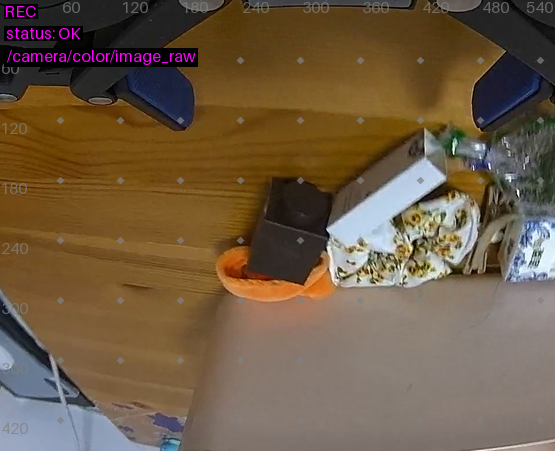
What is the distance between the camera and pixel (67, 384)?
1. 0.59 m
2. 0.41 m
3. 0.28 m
1
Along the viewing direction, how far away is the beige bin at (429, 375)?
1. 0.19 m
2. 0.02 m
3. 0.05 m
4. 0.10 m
1
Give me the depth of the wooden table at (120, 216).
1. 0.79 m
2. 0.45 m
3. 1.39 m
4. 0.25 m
4
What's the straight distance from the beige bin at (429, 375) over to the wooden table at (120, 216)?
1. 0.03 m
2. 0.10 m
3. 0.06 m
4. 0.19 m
4
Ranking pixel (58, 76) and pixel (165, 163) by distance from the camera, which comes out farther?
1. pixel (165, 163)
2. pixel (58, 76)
1
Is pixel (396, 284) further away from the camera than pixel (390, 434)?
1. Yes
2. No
1
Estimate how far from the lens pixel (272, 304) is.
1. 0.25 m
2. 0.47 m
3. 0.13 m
1
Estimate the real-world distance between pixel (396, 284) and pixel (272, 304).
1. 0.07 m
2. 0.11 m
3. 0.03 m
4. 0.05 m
1
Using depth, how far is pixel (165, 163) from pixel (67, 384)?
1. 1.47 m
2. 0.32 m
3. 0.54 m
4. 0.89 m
3
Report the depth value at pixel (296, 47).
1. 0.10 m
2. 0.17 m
2
